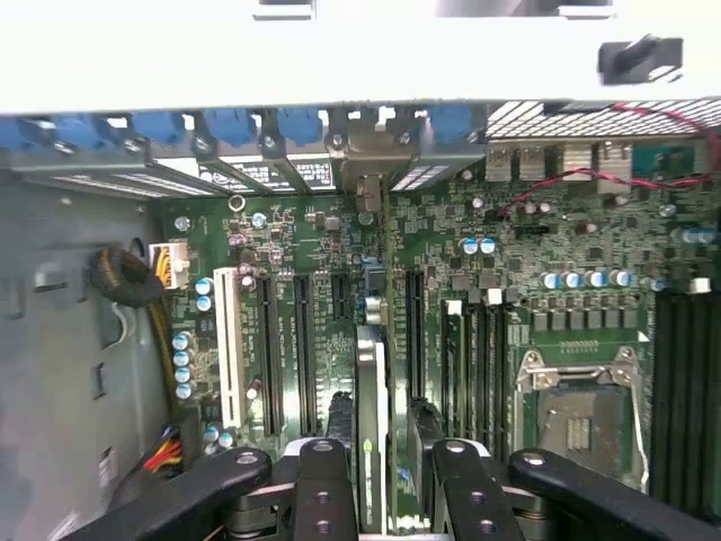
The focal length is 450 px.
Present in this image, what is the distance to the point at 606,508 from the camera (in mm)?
82

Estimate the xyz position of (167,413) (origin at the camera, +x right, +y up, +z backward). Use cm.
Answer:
(-10.9, -7.8, -25.1)

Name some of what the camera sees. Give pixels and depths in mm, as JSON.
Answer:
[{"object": "gpu", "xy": [372, 395], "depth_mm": 173}, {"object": "motherboard", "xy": [563, 248], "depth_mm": 249}]

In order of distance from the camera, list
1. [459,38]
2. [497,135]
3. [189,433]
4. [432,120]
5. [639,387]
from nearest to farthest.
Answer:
[459,38] → [432,120] → [497,135] → [189,433] → [639,387]

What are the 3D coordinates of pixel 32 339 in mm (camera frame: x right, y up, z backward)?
(-112, -22, -150)

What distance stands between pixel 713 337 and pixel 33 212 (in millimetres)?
339

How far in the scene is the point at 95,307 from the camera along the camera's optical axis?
0.615 ft

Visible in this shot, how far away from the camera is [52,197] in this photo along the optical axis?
161mm

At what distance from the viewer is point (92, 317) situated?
0.186m

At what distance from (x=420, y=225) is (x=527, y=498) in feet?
0.556

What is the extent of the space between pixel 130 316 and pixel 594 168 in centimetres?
23.6

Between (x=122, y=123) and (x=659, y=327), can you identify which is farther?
(x=659, y=327)

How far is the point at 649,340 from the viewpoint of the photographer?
0.839 feet

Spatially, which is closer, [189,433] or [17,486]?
[17,486]

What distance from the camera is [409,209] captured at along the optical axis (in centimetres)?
24.5

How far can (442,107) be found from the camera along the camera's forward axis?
0.393 feet

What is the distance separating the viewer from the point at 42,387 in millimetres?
154
